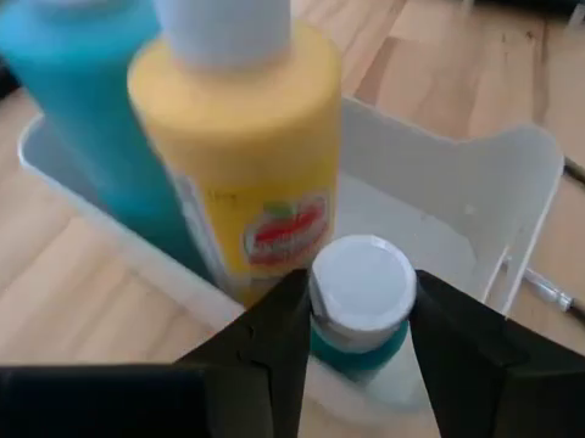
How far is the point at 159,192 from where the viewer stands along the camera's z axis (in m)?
0.14

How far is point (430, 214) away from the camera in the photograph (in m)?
0.23

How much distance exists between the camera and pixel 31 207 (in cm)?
25.2

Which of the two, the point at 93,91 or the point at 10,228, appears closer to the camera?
the point at 93,91

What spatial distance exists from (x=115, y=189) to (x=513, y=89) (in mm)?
311

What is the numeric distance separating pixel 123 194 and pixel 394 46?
300 mm

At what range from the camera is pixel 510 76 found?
1.049 feet

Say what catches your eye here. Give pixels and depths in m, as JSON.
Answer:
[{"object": "yellow bottle", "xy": [250, 146], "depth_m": 0.085}, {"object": "white caddy", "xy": [505, 183], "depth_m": 0.181}]

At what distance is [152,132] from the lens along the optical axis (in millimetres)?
87

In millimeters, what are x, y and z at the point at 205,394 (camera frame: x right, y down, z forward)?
(-8, 17, 38)

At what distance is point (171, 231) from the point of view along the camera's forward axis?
152mm

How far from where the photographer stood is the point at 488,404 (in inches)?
2.40

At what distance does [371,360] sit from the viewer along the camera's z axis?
0.11 meters

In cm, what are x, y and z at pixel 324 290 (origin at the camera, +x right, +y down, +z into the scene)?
(0.8, 1.7, 9.3)

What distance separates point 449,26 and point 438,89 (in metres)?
0.11

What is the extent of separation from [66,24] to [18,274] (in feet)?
0.56

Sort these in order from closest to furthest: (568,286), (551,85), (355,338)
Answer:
1. (355,338)
2. (568,286)
3. (551,85)

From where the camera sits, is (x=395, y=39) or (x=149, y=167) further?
(x=395, y=39)
